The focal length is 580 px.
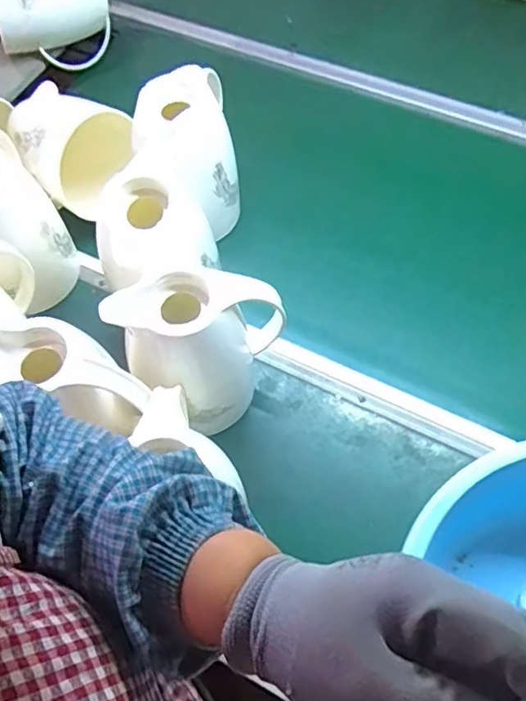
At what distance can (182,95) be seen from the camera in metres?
0.657

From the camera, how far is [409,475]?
66.1 cm

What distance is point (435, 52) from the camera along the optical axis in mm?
1107

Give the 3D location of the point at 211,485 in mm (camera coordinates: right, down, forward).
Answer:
(-29, 75, 316)

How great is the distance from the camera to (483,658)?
20.8cm

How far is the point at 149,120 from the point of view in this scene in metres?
0.650

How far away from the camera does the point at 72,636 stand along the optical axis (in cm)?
25.1

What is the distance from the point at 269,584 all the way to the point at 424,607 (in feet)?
0.223

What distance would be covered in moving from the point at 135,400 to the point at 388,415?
0.310m

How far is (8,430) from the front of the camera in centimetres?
31.4

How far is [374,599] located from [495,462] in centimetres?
34.4

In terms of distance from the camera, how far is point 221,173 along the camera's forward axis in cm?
71.3

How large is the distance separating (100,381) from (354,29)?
0.866 m

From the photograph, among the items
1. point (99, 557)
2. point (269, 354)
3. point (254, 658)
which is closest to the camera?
point (254, 658)

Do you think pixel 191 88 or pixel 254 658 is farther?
pixel 191 88

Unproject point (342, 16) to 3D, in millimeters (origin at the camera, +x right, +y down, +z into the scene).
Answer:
(133, -566, 1059)

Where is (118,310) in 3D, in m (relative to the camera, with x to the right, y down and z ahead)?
(-0.133, -0.036, 0.533)

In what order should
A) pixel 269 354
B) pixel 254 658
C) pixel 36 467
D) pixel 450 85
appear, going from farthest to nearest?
pixel 450 85 > pixel 269 354 > pixel 36 467 > pixel 254 658

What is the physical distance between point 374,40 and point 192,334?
0.810 m

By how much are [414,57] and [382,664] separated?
112.8 cm

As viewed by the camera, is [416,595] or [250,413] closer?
[416,595]

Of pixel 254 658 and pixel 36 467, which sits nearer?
pixel 254 658

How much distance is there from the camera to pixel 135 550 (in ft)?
0.872
